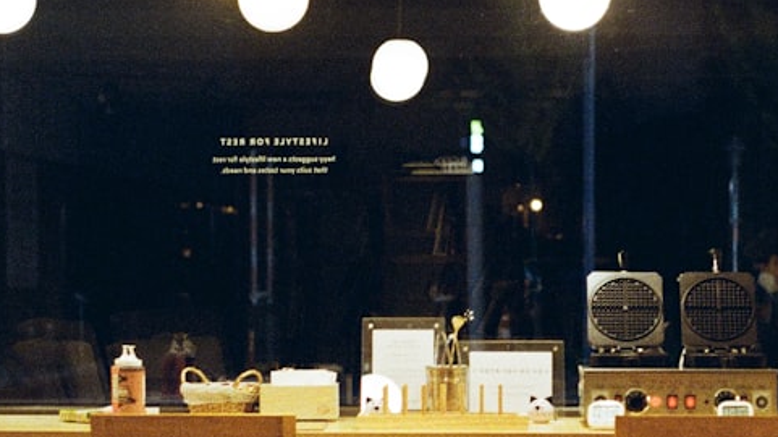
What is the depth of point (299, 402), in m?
3.721
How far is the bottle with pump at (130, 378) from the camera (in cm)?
369.4
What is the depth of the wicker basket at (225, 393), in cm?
372.7
